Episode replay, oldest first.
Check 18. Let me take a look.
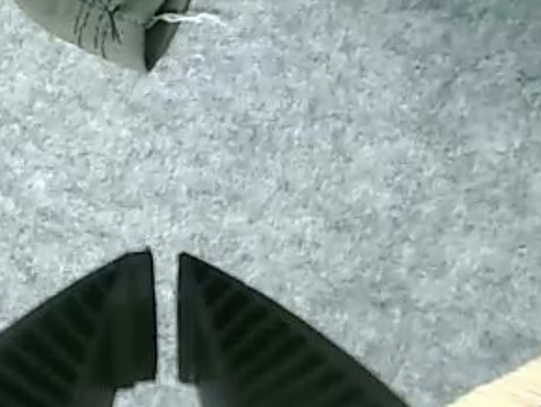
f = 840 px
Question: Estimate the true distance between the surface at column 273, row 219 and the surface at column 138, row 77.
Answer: 0.055 meters

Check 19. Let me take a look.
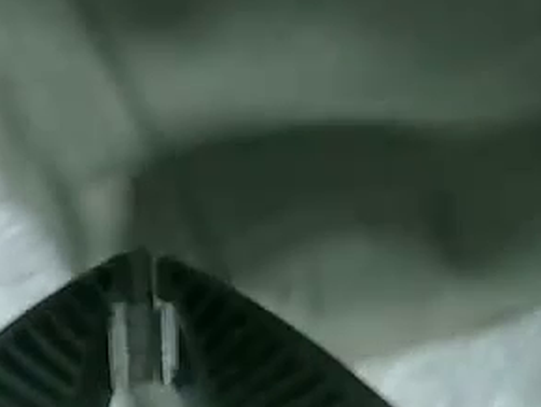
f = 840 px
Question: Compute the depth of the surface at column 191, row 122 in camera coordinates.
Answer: 0.150 meters

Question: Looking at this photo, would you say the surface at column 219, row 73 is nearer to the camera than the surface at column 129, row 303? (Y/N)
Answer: N

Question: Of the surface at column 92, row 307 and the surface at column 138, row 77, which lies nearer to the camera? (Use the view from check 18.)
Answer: The surface at column 92, row 307

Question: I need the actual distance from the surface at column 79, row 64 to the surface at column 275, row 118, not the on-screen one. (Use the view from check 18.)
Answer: 0.057 meters

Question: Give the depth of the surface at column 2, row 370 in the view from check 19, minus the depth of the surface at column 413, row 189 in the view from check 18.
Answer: -0.132 meters

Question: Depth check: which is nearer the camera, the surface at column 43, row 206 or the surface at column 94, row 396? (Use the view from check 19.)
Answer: The surface at column 94, row 396

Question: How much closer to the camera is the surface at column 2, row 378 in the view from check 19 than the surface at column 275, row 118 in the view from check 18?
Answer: 0.129 meters

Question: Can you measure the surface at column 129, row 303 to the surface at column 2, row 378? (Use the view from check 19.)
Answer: 0.023 meters

